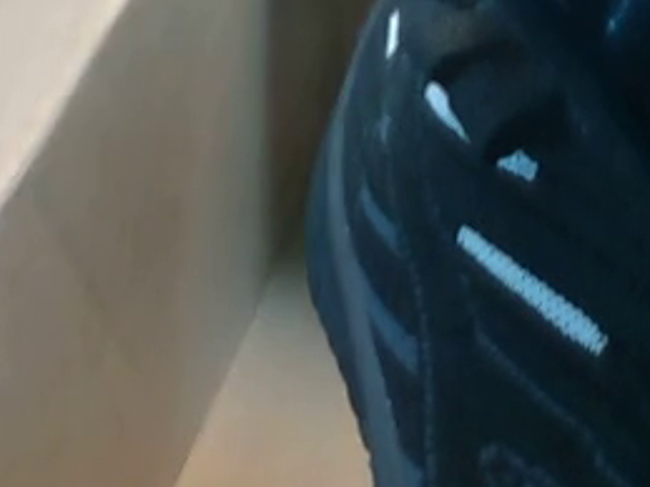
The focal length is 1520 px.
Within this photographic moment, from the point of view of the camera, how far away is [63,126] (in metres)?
0.314

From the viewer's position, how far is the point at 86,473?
0.346 m

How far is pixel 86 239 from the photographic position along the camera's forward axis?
1.077 feet

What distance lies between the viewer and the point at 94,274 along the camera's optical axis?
0.333 m

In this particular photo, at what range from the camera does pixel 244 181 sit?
397mm

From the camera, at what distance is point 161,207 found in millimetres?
357

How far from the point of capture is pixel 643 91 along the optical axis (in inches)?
5.05

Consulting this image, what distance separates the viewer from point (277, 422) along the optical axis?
0.400 m

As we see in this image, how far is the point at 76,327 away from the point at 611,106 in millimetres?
216

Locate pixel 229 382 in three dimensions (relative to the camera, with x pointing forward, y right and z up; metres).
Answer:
(0.410, -0.026, -0.037)

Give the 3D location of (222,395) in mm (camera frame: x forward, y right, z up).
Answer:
(408, -27, -40)

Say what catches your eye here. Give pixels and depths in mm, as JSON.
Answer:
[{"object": "shoe", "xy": [648, 159], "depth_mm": 129}]
